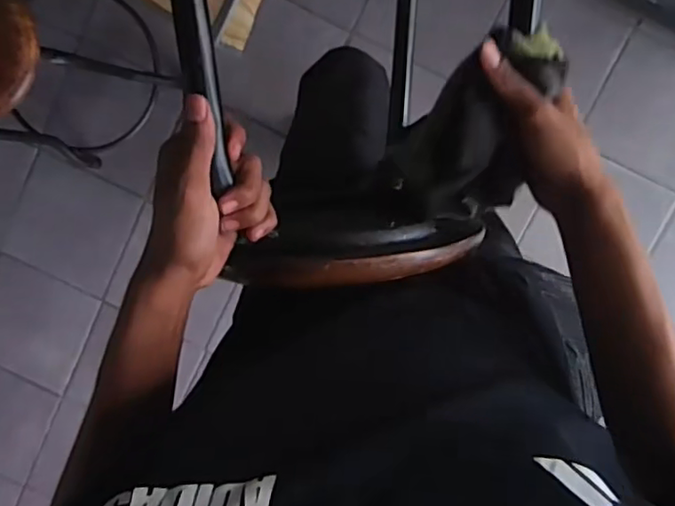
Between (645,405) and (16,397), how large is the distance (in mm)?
1593

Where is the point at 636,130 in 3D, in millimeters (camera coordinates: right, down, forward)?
(712, -293, 1388)

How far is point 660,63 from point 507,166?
1153 millimetres

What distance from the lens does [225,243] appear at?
0.431 metres

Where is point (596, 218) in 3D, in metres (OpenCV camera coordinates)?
(0.183, -0.024, 0.415)

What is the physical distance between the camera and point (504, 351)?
0.414 metres

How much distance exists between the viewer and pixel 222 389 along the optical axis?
16.75 inches

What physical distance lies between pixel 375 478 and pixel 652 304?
0.246 meters

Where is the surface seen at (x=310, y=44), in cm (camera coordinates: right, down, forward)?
(-6.1, -47.2, 134.7)

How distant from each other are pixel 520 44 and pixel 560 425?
25.4 cm

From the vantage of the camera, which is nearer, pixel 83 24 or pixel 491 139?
pixel 491 139

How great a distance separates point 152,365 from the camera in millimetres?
409

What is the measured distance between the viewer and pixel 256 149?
1.258 meters

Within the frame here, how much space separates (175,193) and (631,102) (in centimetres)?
131.2

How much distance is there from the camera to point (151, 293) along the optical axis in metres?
0.390

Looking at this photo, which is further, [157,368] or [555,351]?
[555,351]

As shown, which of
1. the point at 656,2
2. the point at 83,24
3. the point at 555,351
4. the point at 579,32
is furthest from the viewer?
the point at 83,24

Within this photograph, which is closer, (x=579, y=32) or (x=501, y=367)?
(x=501, y=367)

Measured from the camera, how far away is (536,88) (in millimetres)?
407

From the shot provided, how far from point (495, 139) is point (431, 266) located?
4.15 inches

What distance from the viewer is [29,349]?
1.603 metres

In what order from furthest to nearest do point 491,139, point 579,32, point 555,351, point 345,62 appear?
point 579,32
point 345,62
point 555,351
point 491,139

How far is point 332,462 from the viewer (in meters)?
0.296
